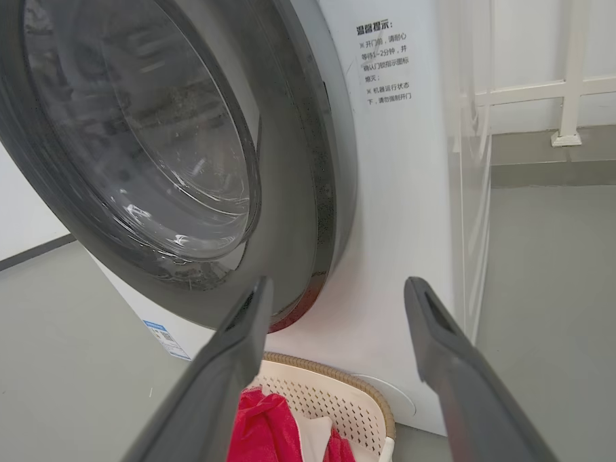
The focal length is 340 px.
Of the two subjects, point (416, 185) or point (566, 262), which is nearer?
point (416, 185)

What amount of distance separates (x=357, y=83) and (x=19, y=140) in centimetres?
43.8

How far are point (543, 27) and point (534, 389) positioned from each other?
3.173 feet

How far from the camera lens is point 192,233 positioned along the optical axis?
46.3 cm

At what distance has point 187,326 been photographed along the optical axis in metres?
0.588

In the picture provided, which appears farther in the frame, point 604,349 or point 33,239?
point 33,239

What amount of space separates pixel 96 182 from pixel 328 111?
0.394 metres

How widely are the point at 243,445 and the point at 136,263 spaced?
29.2 cm

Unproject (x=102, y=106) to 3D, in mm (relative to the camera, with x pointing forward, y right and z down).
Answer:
(422, -243, -148)

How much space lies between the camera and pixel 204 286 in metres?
0.441

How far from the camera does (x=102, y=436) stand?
2.053 feet

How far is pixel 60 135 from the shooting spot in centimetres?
43.8

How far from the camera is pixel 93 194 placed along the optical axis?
1.572ft

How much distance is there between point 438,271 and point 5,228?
6.549 feet

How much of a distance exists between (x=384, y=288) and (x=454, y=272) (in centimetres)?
6.9

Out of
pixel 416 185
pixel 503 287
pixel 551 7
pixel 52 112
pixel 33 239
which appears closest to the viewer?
pixel 416 185

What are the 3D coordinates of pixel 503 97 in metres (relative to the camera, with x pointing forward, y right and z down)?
(1.009, 0.589, -0.405)

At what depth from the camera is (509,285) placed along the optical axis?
0.653 m

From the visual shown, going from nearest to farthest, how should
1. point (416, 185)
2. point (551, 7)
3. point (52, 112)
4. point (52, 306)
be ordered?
point (416, 185) < point (52, 112) < point (551, 7) < point (52, 306)

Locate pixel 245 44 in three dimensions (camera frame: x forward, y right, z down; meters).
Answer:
(0.215, -0.037, -0.113)

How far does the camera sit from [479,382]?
6.6 centimetres

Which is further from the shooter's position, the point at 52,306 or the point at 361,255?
the point at 52,306

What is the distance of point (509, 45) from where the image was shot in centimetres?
97.2
